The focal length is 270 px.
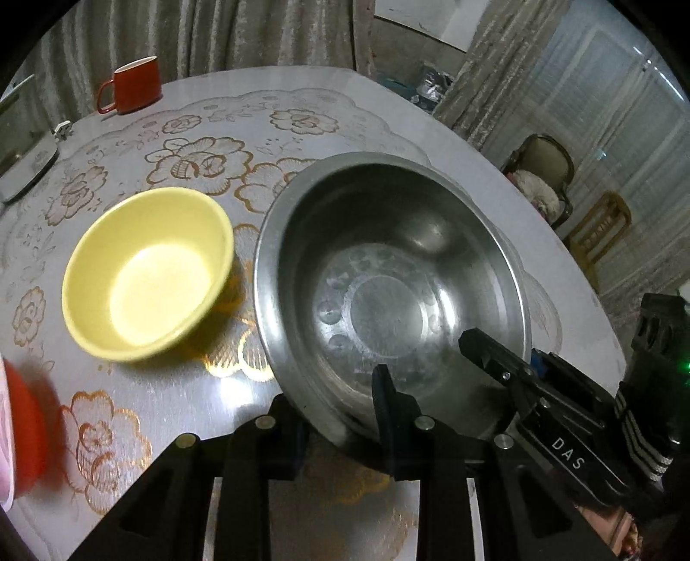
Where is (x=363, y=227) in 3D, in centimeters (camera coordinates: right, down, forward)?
(1.3, -4.9, 17.1)

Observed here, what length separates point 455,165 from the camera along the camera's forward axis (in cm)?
33.5

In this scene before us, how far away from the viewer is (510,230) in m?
0.29

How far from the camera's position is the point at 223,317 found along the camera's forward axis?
6.02 inches

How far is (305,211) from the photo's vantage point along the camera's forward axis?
0.13 meters

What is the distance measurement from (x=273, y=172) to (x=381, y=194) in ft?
0.40

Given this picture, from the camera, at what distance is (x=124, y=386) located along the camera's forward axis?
0.11m

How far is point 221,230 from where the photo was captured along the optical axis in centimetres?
13.4

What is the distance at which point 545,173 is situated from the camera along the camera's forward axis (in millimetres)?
1327

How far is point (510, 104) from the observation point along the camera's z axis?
53.21 inches

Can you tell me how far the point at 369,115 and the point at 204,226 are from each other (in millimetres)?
351

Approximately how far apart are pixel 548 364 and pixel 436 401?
85 millimetres

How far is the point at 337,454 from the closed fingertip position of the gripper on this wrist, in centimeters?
5.2

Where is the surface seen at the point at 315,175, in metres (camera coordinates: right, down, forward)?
(-0.015, -0.066, 0.128)

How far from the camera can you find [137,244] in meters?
0.14

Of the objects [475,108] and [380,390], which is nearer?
[380,390]

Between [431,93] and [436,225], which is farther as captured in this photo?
[431,93]

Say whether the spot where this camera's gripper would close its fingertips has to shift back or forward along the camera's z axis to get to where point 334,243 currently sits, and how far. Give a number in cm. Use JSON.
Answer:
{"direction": "forward", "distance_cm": 3.3}

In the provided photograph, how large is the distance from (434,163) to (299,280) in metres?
0.29

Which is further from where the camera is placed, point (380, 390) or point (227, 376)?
point (227, 376)

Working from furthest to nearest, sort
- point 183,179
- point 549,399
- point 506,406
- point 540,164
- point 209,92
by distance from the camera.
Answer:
point 540,164 > point 209,92 > point 183,179 > point 506,406 > point 549,399

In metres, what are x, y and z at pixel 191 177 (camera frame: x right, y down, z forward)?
(-0.142, -0.117, 0.200)

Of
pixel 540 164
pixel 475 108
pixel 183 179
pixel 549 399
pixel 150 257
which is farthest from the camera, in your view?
pixel 475 108

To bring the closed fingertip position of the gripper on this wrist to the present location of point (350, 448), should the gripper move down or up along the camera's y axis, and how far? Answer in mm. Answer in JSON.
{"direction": "down", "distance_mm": 18}

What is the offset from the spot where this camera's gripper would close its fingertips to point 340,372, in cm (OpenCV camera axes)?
(-0.1, 0.6, 1.7)

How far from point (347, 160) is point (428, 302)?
11.0 centimetres

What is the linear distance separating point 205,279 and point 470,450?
170 mm
